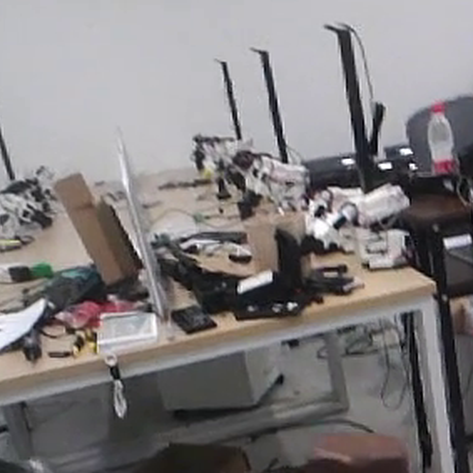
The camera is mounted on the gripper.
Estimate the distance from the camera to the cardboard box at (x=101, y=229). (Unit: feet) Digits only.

7.1

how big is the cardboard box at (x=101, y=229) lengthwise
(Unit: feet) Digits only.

1.0

